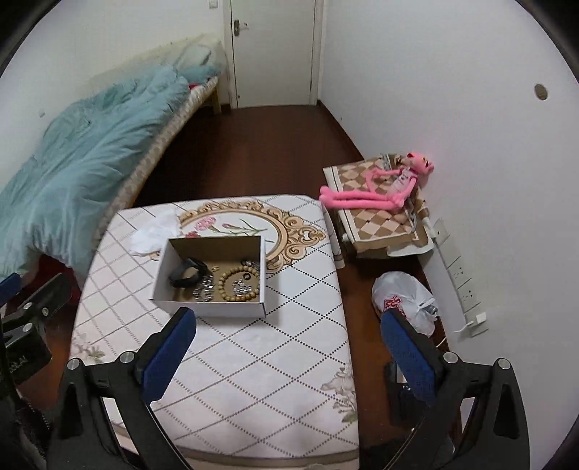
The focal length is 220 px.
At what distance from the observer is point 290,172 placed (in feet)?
4.261

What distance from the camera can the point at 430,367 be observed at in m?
0.060

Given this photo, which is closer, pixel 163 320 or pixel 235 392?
pixel 235 392

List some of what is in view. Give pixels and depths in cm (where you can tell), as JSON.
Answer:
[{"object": "pink plush toy", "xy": [403, 182], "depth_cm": 74.0}, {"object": "black band", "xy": [186, 277]}, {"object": "white plastic bag", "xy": [405, 302], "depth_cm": 63.3}]

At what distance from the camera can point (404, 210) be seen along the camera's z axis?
0.821 meters

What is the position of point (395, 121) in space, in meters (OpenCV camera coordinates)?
(0.509, -0.586, 0.843)

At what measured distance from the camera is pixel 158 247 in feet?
1.374

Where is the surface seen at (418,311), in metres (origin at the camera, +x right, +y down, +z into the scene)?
(0.424, 0.211, 0.611)

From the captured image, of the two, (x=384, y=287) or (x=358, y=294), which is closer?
(x=384, y=287)

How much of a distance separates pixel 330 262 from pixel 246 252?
0.514ft

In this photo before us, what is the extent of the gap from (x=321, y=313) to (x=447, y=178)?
0.654 meters

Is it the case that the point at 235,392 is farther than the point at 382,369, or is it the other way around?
the point at 382,369

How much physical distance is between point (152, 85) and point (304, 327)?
1.639m

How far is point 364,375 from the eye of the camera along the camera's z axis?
0.648m

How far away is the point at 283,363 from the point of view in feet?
1.000

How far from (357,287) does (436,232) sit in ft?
1.266

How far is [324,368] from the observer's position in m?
0.300

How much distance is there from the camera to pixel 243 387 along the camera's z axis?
0.280 meters
